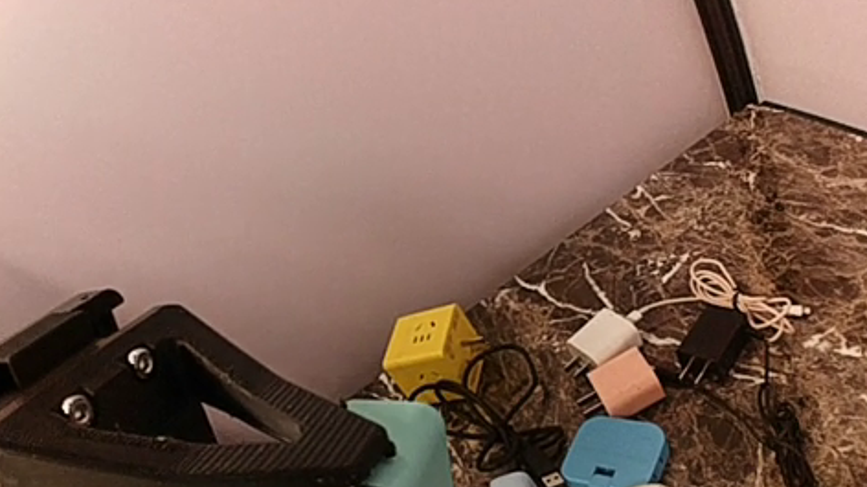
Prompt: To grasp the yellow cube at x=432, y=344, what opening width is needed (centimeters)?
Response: About 8.4 centimeters

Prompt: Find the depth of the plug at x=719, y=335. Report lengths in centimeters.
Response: About 41.3 centimeters

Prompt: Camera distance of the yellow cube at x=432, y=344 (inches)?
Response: About 19.8 inches

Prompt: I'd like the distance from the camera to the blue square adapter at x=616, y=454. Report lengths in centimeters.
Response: About 40.1 centimeters

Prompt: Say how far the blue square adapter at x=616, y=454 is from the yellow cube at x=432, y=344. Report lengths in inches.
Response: About 6.9 inches

